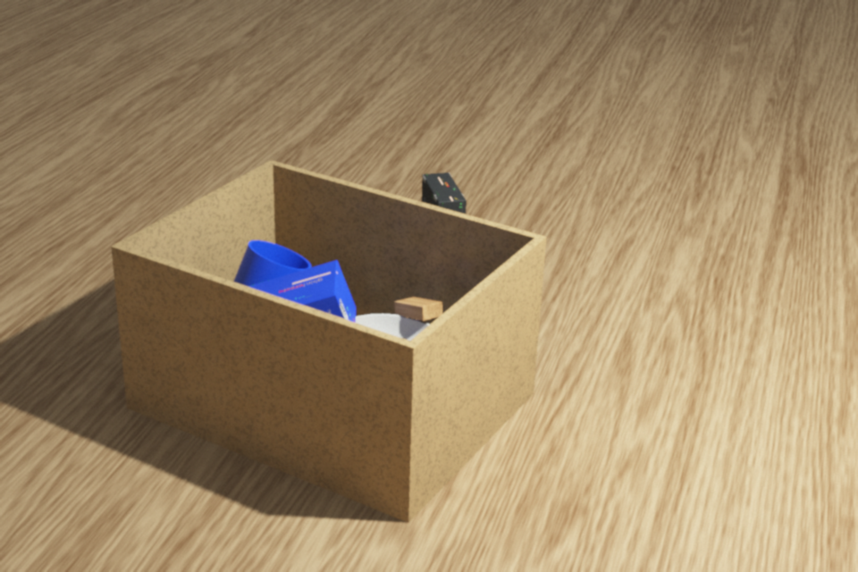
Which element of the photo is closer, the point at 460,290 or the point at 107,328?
the point at 460,290

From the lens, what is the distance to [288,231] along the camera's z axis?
1710 mm

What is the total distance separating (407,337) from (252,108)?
1041 mm

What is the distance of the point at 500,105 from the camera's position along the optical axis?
2513 millimetres

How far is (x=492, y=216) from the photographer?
6.787 ft

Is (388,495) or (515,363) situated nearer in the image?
(388,495)

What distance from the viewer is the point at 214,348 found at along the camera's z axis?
1439mm

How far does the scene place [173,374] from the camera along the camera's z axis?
1.493 metres

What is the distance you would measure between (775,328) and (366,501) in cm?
68.3

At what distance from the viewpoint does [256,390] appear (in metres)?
1.431

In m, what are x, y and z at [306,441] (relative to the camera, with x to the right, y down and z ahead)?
(-0.135, 0.171, 1.422)

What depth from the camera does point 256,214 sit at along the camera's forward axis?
1675 millimetres

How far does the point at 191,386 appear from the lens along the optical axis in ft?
4.873

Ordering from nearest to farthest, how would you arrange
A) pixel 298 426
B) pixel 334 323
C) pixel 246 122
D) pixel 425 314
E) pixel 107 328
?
pixel 334 323, pixel 298 426, pixel 425 314, pixel 107 328, pixel 246 122

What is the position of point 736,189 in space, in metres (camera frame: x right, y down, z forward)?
(0.521, -0.163, 2.190)

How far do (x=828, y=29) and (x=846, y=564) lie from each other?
194.6cm

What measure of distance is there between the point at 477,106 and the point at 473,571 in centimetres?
134.0

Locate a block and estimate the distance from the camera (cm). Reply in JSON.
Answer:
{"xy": [418, 308], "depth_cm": 152.4}
